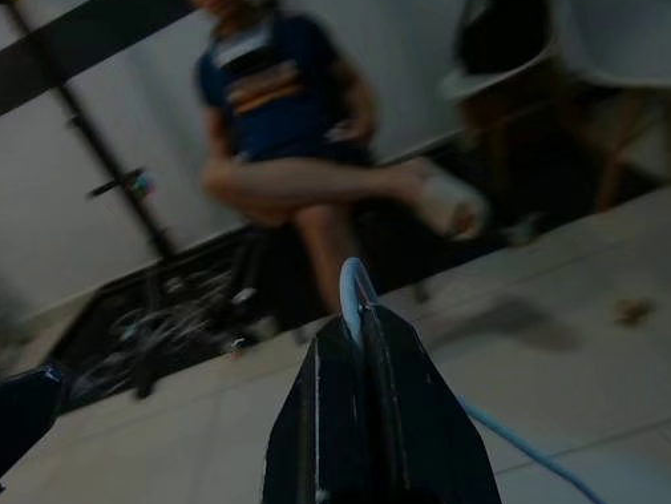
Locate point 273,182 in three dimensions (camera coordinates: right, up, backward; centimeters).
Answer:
(-13.3, 14.7, -114.0)

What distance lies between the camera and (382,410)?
3.11 inches

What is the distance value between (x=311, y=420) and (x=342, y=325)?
1.02 inches

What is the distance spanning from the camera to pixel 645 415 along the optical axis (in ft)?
3.085

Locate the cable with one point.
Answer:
(350, 286)

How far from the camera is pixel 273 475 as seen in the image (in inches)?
2.82

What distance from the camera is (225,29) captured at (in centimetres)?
140.4

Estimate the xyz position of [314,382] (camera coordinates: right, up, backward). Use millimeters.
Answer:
(-3, -20, -82)

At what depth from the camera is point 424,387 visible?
0.264 feet

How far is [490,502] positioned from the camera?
0.224 ft

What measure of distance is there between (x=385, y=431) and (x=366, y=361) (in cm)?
1.7

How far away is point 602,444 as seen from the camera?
927mm

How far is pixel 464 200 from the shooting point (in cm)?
104.5
